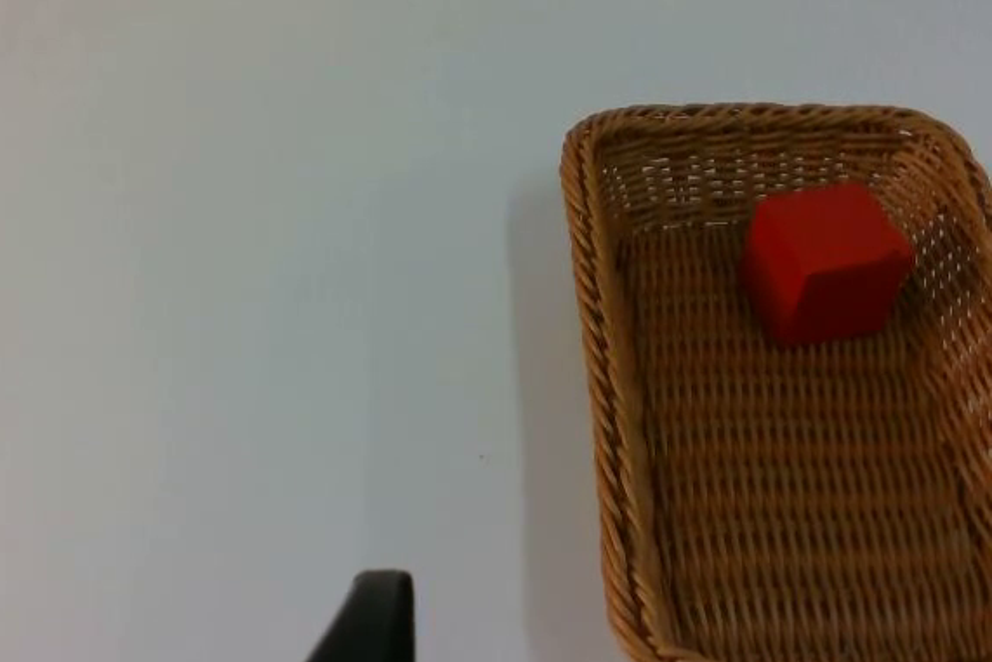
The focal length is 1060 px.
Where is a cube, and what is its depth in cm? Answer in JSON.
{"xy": [822, 261], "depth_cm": 45.1}
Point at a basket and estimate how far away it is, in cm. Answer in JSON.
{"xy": [593, 350], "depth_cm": 42.9}
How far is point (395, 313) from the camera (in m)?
0.52
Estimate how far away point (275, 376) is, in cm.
49.7
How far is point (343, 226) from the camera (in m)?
0.56
